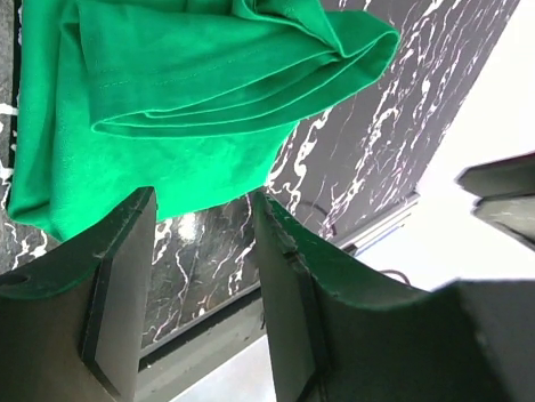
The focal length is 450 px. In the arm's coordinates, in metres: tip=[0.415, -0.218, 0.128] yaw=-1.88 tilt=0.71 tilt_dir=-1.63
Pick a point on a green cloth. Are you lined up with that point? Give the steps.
Green cloth: pixel (181, 42)
Spot straight below the gripper: (109, 111)
Offset right in the picture ≈ 0.051 m
Offset up in the picture ≈ 0.008 m
Picture right, in the arm's axes = (cos(yaw), sin(yaw)) = (cos(-1.88), sin(-1.88)) = (-0.304, -0.953)
Picture up, in the arm's axes = (-sin(yaw), cos(yaw)) = (0.953, -0.304)
Move = offset right × picture right + offset up × picture up = 0.051 × (-0.304, -0.953) + 0.008 × (0.953, -0.304) = (-0.008, -0.051) m
Goal = tip + move = (0.415, -0.218) + (-0.008, -0.051) = (0.407, -0.269) m
Distance to move = √((-0.008)² + (-0.051)²) = 0.052 m
Lined up (within 0.02 m)? 0.052 ≥ 0.02, so no
